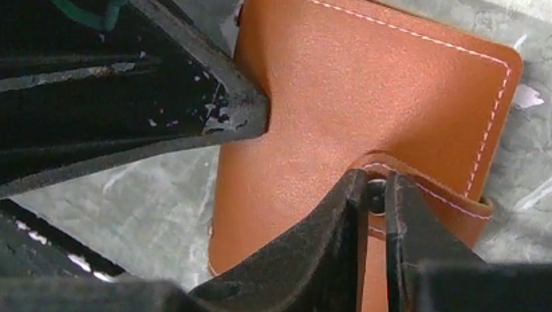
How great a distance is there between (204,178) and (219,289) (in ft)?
0.44

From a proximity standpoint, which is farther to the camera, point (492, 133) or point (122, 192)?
point (122, 192)

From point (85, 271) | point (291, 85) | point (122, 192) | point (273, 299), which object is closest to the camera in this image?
point (273, 299)

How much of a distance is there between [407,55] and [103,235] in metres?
0.15

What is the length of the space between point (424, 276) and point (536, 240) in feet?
0.46

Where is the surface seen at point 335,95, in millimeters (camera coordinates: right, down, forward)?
(16, -16, 155)

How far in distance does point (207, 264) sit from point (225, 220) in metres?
0.04

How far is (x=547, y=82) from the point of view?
0.455ft

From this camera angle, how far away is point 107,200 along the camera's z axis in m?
0.24

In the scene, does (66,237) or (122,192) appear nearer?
(122,192)

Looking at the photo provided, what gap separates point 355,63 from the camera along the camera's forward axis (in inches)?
5.87

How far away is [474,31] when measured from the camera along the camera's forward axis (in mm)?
144

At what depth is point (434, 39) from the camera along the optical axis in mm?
137

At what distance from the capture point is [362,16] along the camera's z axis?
0.14 m

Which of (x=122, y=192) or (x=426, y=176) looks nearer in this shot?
(x=426, y=176)

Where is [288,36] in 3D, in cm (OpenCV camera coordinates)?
(0.4, -3.2, 15.6)

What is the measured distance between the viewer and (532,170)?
0.490ft

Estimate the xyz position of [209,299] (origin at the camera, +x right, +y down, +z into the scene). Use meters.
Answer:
(-0.007, 0.017, 0.074)

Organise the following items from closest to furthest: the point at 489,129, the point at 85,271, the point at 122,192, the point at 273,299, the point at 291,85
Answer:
the point at 273,299 → the point at 489,129 → the point at 291,85 → the point at 122,192 → the point at 85,271

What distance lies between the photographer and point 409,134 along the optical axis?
0.15 meters

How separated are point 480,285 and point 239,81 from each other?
0.424ft

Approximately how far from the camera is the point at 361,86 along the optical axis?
150 millimetres

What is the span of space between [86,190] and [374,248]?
0.417 ft
